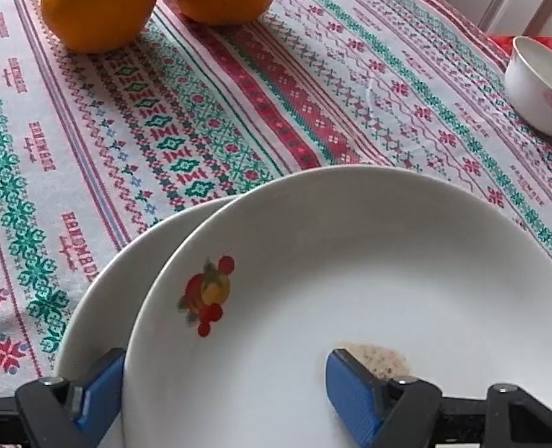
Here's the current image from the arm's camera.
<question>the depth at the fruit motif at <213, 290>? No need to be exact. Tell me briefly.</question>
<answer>Depth: 0.15 metres.</answer>
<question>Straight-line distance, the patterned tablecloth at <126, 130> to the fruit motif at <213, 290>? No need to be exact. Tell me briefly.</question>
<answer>Best guess: 0.14 metres.</answer>
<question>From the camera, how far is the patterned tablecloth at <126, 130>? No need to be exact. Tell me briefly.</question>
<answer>0.25 metres or so.</answer>
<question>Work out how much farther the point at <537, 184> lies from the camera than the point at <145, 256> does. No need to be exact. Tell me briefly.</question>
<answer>About 0.18 metres further away.</answer>
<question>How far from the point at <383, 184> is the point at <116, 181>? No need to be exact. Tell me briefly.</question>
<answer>About 0.13 metres, straight-line.</answer>
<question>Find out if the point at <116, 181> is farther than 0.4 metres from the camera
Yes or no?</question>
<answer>No.</answer>
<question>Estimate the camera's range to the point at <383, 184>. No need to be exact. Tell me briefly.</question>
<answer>Close to 0.18 metres.</answer>
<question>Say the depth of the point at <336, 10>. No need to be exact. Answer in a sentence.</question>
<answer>The camera is 0.40 metres from the point at <336, 10>.</answer>
